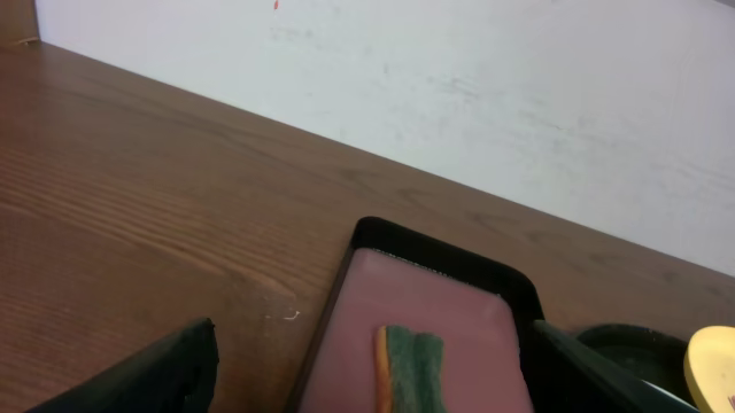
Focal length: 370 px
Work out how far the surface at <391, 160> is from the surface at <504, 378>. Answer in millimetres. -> 388 millimetres
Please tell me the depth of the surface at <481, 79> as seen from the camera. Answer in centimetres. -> 54.1 centimetres
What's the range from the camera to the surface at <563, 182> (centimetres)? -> 61.1 centimetres
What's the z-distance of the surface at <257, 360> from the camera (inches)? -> 10.3 inches
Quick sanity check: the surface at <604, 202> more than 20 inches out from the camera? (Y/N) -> Y
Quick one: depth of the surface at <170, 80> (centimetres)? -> 58.4 centimetres
